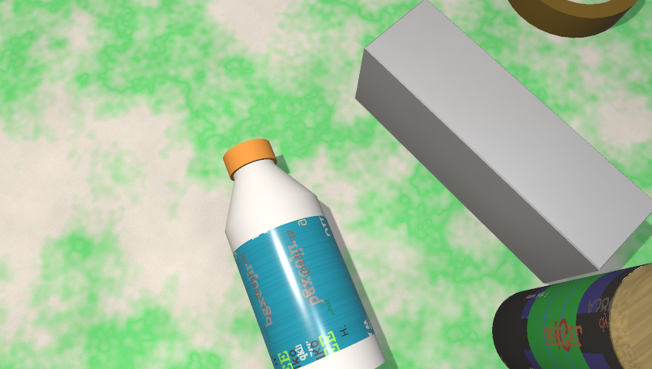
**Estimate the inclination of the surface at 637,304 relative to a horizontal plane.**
roughly 0°

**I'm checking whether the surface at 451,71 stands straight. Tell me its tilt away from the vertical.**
roughly 90°

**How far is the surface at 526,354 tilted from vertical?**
roughly 0°

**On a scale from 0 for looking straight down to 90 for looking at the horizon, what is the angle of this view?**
roughly 17°

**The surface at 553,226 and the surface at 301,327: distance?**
roughly 6 inches

